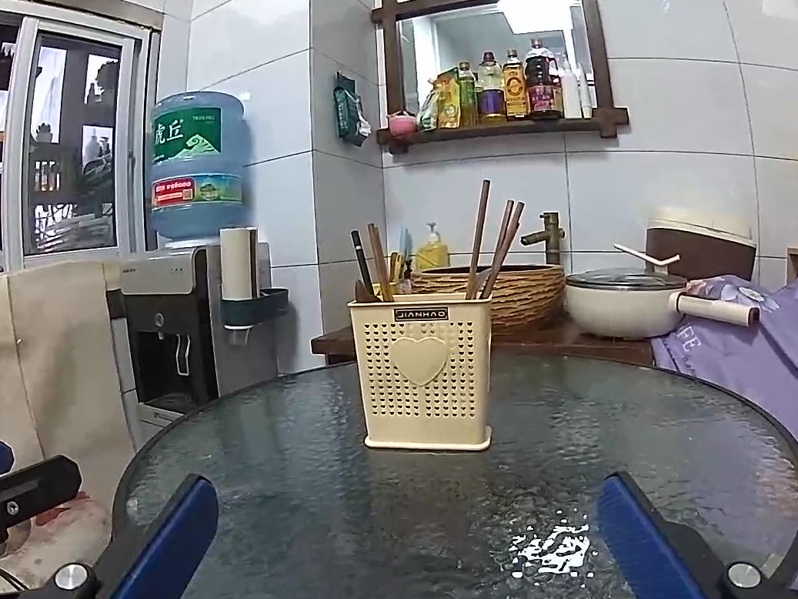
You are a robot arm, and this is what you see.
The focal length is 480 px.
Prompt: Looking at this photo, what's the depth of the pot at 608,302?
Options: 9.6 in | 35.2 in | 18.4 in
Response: 35.2 in

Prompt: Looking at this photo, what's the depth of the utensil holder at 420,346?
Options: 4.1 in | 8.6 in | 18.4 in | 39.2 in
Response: 18.4 in

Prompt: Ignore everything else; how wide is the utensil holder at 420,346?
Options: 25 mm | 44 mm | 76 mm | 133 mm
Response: 133 mm

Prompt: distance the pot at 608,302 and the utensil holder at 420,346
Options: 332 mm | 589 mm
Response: 589 mm

